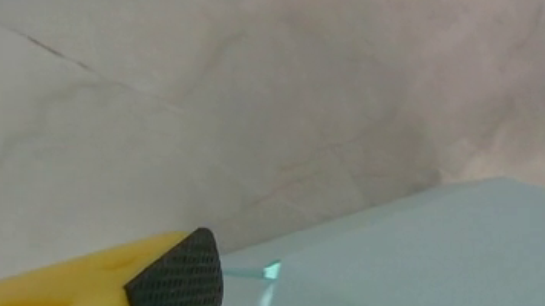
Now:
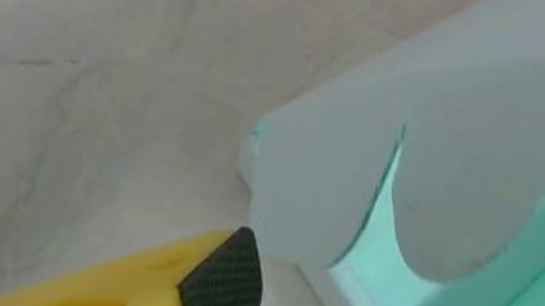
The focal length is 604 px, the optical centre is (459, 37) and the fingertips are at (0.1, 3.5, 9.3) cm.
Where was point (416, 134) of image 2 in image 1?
out of view
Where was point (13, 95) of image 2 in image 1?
[5, 74]
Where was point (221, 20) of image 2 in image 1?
[231, 91]
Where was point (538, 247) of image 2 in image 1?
out of view
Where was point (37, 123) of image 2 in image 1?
[12, 120]
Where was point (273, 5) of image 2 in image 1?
[279, 99]
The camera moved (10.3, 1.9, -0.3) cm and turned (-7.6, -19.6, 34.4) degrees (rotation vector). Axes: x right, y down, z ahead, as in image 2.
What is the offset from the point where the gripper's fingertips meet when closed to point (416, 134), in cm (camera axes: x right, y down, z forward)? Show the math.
Same point in image 1: out of view, so can't triangulate
Depth by eye ≈ 10.4 cm
Right of the camera = (x - centre x) · depth / focal length = (416 - 459) · 10.4 / 604 = -0.7 cm
Down from the camera = (y - centre y) · depth / focal length = (134 - 37) · 10.4 / 604 = 1.7 cm
From the fingertips = (right, down, depth) - fingertips = (-0.7, 1.7, 10.4) - (0.1, 3.5, 9.3) = (-0.8, -1.8, 1.1) cm
Would the fingertips close on that exact spot? no
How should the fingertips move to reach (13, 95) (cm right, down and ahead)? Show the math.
Same point in image 1: (5, 74)
Lens distortion: small
With the camera's turn undone = (5, 74) rotated by (7.6, 19.6, -34.4) degrees = (324, 152)
Shift in x = 324 - 13 = 311 px
Pixels from centre = 324 - 459 = -135 px
Depth = (focal length · move right - pixels from centre · move ahead) / shift = (604 · 10.3 - (-135) · (-0.3)) / 311 = (6221.2 - 40.5) / 311 = 6180.7 / 311 = 19.9 cm
Right of the camera ≈ -14.9 cm
Down from the camera ≈ 2.0 cm
From the fingertips = (right, down, depth) - fingertips = (-14.9, 2.0, 19.9) - (0.1, 3.5, 9.3) = (-15.0, -1.5, 10.6) cm
Would the fingertips close on that exact spot? no
